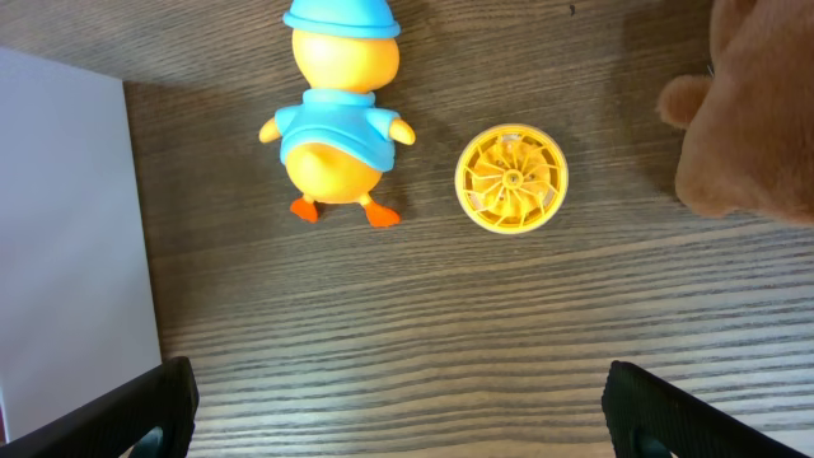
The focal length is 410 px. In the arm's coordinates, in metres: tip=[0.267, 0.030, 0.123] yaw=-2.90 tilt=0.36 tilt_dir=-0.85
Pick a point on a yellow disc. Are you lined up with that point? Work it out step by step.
Yellow disc: pixel (513, 167)
Spot straight below the gripper: (446, 263)
Error right in the image: about 0.032 m
Error up in the image: about 0.052 m
Image right, in the arm's axes = (cos(yaw), sin(yaw)) = (cos(-2.90), sin(-2.90)) = (-0.971, -0.239)
Image up, in the arm's axes = (-sin(yaw), cos(yaw)) = (0.239, -0.971)
Move = error right * image right + error up * image up = 0.032 * (-0.971, -0.239) + 0.052 * (0.239, -0.971) = (-0.019, -0.058) m
Target = tip + move = (0.267, 0.030) + (-0.019, -0.058) = (0.248, -0.028) m
Distance to move = sqrt((-0.019)^2 + (-0.058)^2) = 0.061 m
Lined up (within 0.02 m)? 0.061 >= 0.02, so no
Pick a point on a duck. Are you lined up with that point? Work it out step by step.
Duck: pixel (340, 134)
Spot straight below the gripper: (446, 263)
Error right in the image: about -0.046 m
Error up in the image: about 0.066 m
Image right, in the arm's axes = (cos(yaw), sin(yaw)) = (cos(-2.90), sin(-2.90)) = (-0.971, -0.239)
Image up, in the arm's axes = (-sin(yaw), cos(yaw)) = (0.239, -0.971)
Move = error right * image right + error up * image up = -0.046 * (-0.971, -0.239) + 0.066 * (0.239, -0.971) = (0.060, -0.053) m
Target = tip + move = (0.267, 0.030) + (0.060, -0.053) = (0.327, -0.023) m
Distance to move = sqrt(0.060^2 + (-0.053)^2) = 0.080 m
Lined up (within 0.02 m)? 0.080 >= 0.02, so no
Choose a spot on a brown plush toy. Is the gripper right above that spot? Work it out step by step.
Brown plush toy: pixel (742, 110)
Spot straight below the gripper: (446, 263)
Error right in the image: about 0.111 m
Error up in the image: about 0.073 m
Image right, in the arm's axes = (cos(yaw), sin(yaw)) = (cos(-2.90), sin(-2.90)) = (-0.971, -0.239)
Image up, in the arm's axes = (-sin(yaw), cos(yaw)) = (0.239, -0.971)
Move = error right * image right + error up * image up = 0.111 * (-0.971, -0.239) + 0.073 * (0.239, -0.971) = (-0.090, -0.097) m
Target = tip + move = (0.267, 0.030) + (-0.090, -0.097) = (0.177, -0.067) m
Distance to move = sqrt((-0.090)^2 + (-0.097)^2) = 0.132 m
Lined up (within 0.02 m)? 0.132 >= 0.02, so no
